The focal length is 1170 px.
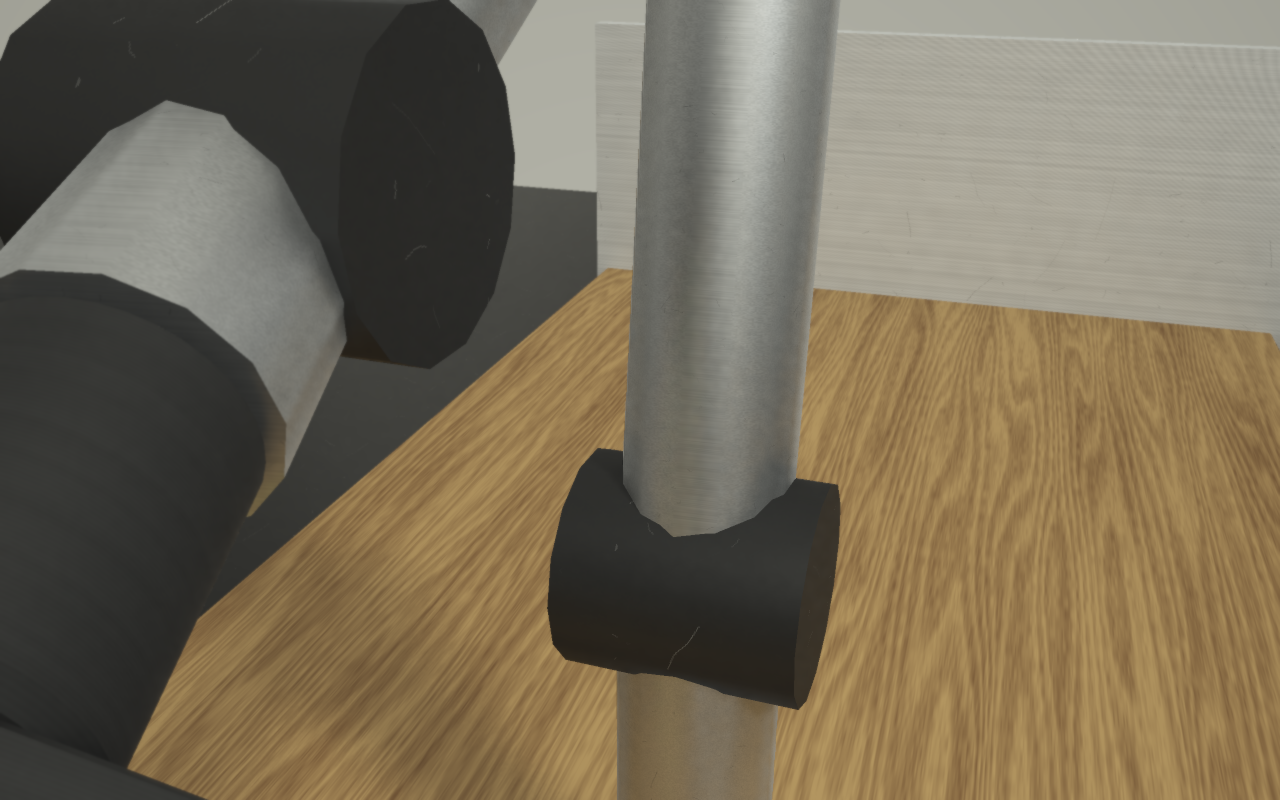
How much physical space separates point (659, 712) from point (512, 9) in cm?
20.9

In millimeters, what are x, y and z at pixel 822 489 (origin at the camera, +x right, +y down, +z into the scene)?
(52, 26, 334)

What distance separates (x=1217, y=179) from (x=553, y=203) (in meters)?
3.498

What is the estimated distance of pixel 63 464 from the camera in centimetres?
13.6

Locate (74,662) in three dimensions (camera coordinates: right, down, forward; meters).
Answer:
(-0.061, 0.028, 0.126)

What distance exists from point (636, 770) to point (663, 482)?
0.329ft

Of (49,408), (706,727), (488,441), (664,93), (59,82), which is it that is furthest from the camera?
(488,441)

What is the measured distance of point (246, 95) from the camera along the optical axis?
19.0 cm

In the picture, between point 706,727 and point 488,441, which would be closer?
point 706,727

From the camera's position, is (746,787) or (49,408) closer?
(49,408)

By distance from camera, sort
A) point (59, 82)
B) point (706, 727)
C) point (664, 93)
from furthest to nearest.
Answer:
point (706, 727) > point (664, 93) > point (59, 82)

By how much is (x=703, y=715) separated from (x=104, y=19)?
239 millimetres

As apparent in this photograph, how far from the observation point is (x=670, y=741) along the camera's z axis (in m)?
0.350

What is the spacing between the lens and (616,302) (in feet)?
3.805

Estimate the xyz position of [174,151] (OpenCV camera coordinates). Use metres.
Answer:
(-0.072, -0.038, 0.181)

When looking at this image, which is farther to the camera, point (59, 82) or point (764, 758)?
point (764, 758)

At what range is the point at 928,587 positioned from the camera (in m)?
0.687

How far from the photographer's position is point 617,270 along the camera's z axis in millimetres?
1258

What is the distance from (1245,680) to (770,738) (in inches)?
14.48

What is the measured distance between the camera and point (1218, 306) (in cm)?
109.2

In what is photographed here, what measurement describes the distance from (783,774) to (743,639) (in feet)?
0.821

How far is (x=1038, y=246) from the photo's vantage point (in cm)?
112.1

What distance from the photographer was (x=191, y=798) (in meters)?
0.126
